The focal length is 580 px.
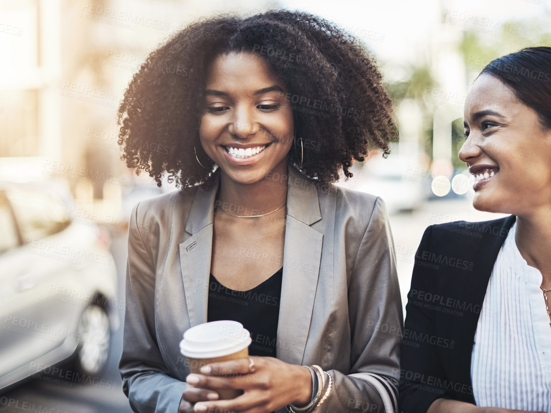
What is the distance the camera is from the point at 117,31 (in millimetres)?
19957

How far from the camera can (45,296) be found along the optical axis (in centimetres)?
485

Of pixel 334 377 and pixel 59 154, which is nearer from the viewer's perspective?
pixel 334 377

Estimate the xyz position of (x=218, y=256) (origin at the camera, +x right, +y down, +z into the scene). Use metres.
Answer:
(-0.22, 0.20, 2.28)

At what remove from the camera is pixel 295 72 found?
2.18 meters

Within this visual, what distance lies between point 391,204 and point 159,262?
1764 centimetres

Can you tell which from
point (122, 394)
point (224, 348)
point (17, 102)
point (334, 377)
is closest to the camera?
point (224, 348)

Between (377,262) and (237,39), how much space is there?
3.26 ft

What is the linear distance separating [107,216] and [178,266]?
16.3m

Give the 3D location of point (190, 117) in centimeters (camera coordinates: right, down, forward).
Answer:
(-35, -37, 241)

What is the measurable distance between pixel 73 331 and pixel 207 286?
3550 mm

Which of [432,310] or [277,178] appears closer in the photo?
[432,310]

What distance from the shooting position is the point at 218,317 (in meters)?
2.16

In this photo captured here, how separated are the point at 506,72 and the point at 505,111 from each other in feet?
0.46

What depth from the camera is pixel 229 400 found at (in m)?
1.67

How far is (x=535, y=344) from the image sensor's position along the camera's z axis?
177 cm

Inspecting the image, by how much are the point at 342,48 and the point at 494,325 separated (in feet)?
4.04

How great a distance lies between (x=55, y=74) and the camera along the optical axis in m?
18.4

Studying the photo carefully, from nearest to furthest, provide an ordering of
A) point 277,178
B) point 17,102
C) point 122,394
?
point 277,178, point 122,394, point 17,102

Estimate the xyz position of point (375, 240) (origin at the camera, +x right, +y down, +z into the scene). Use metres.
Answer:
(0.37, 0.13, 2.14)

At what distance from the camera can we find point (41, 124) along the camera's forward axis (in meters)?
18.4

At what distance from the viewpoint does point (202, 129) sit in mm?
2187

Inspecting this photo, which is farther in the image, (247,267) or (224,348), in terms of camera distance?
(247,267)
